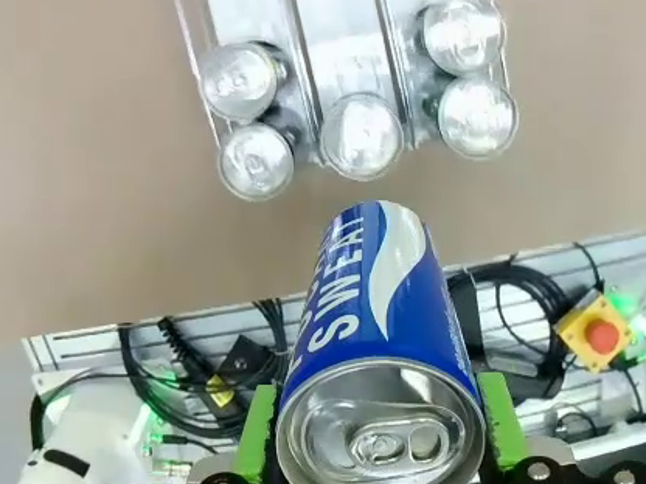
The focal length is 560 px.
<question>Is pixel (19, 441) farther from the camera than pixel (87, 307), or is it the other way around?</question>
<answer>Pixel (19, 441)</answer>
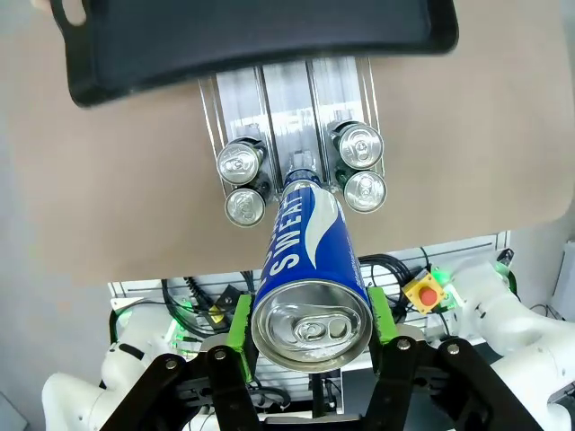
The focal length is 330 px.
<question>Is pixel (413, 373) farther from the camera than pixel (120, 35), or is it the other way around?</question>
<answer>Pixel (120, 35)</answer>
